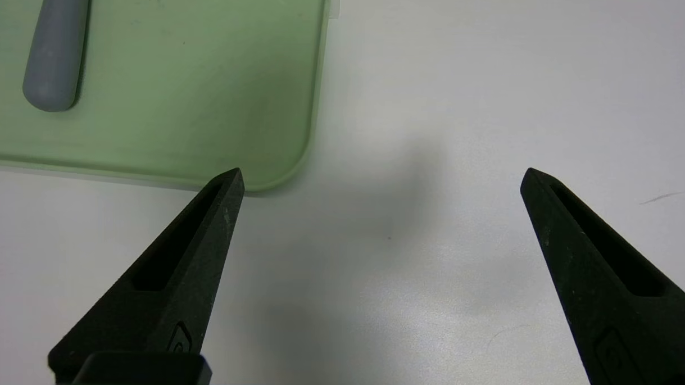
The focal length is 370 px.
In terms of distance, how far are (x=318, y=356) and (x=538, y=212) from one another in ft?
0.498

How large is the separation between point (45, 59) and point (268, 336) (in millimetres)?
200

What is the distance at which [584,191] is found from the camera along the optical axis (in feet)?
0.673

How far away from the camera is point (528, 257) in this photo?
204 mm

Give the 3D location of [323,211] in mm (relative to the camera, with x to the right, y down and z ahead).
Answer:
(-11, 11, 213)

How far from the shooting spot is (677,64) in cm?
20.9

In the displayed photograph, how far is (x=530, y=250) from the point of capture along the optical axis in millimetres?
204

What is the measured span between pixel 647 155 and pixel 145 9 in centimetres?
31.2

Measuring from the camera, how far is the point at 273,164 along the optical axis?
215 millimetres

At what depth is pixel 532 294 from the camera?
202 mm

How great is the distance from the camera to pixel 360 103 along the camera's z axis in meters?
0.217

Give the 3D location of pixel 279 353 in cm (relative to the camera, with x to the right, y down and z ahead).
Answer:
(-3.6, 9.2, 20.8)

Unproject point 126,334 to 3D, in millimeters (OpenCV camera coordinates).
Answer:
(-36, 24, 61)

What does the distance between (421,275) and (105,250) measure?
0.187 meters

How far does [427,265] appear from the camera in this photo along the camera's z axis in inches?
8.14

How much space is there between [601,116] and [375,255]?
0.155m

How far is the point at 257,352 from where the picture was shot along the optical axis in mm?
208

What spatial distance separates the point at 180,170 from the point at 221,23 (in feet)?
0.304
